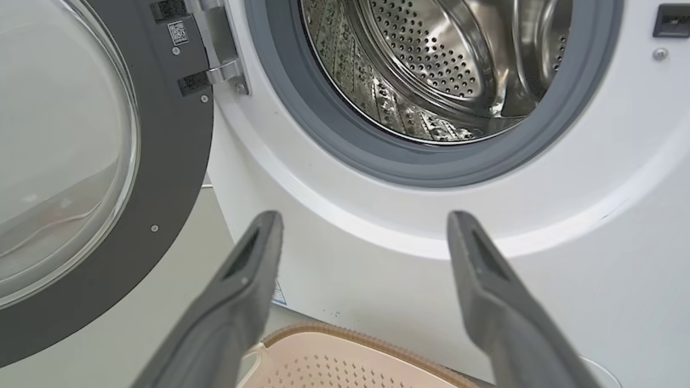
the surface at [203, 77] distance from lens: 466 mm
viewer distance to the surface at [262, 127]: 529 mm
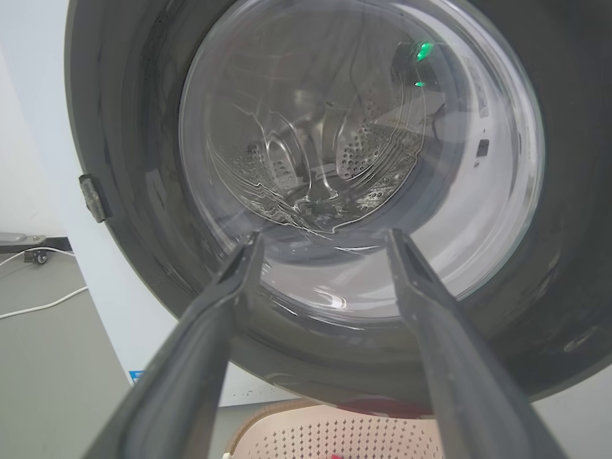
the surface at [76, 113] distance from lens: 287 mm
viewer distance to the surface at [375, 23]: 307 mm
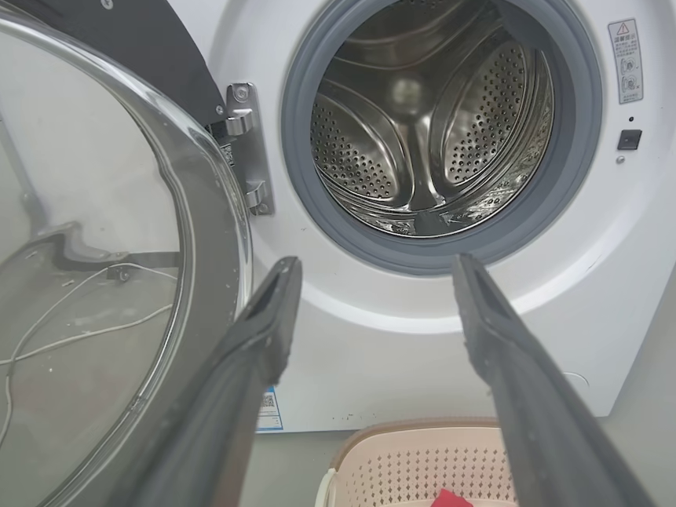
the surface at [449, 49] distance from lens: 682 mm
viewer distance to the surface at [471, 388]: 562 mm
